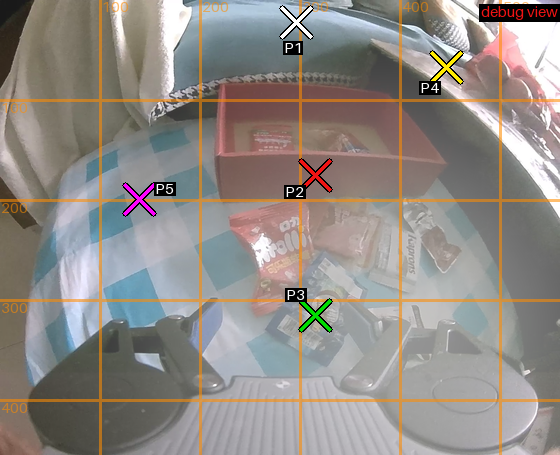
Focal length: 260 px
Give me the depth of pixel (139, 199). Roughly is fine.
I'd estimate 279 mm.
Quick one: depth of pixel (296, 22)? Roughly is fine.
I'd estimate 321 mm.
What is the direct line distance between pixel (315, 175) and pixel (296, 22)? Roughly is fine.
Just about 297 mm.
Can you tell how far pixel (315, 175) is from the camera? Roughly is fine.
The depth is 275 mm.
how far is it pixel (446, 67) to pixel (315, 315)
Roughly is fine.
The distance is about 589 mm.
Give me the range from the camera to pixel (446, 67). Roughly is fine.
397 mm from the camera.
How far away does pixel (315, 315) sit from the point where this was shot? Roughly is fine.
Somewhere near 222 mm.
